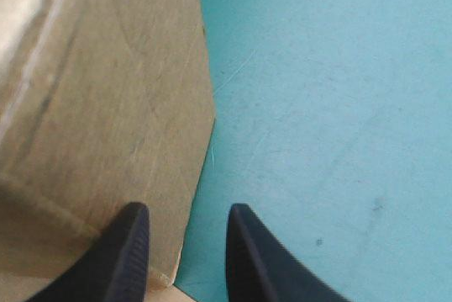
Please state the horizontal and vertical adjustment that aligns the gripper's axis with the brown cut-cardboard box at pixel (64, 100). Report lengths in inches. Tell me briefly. That's 0.9 inches to the left and 2.0 inches up.
